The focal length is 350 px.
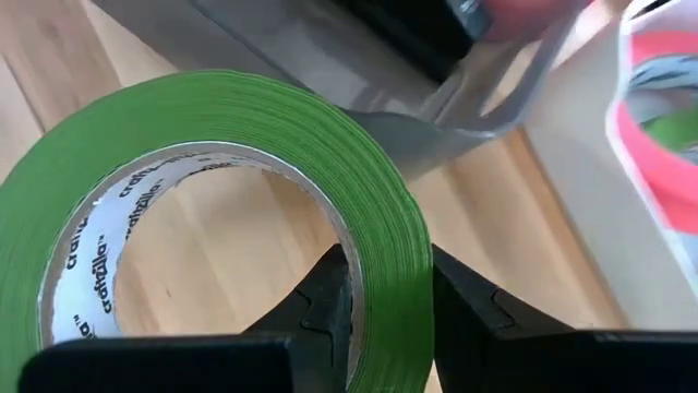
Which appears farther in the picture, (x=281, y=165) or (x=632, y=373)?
(x=281, y=165)

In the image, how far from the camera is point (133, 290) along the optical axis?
0.175 m

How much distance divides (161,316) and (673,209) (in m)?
0.255

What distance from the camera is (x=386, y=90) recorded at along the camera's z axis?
20.6cm

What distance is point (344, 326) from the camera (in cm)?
7.7

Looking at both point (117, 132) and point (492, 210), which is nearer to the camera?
point (117, 132)

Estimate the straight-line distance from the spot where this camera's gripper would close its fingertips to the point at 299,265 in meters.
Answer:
0.091

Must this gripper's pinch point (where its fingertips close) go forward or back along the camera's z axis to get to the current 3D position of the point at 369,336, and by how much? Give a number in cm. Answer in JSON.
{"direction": "back", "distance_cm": 2.5}

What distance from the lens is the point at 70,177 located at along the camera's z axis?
0.083m

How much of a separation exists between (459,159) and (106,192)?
17.4 centimetres

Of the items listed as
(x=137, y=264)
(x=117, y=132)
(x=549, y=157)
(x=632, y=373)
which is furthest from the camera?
(x=549, y=157)

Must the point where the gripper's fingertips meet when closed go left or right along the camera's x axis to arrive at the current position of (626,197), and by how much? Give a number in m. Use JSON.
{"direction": "right", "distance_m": 0.112}

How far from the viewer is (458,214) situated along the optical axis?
20.3cm

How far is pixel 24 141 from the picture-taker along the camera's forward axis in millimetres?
176

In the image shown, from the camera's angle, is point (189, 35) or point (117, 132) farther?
point (189, 35)

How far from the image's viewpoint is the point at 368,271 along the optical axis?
0.280ft

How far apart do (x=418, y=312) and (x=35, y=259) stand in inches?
3.66

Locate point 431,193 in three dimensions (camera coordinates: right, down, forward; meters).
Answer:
(0.043, -0.002, 0.203)

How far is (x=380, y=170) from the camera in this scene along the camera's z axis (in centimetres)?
8.7

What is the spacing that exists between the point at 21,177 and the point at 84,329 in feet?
0.139

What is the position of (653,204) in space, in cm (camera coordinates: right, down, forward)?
(12.9, 0.3, 15.1)

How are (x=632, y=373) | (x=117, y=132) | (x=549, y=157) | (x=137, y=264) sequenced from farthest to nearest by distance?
(x=549, y=157) > (x=137, y=264) > (x=117, y=132) > (x=632, y=373)

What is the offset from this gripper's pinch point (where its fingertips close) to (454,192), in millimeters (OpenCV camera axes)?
(46, -21, 96)

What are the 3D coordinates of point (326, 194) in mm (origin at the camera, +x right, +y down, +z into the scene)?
(-7, -1, 87)

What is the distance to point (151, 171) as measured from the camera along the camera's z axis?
3.60 inches

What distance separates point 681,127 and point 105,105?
28.2 cm

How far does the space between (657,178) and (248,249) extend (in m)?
0.201
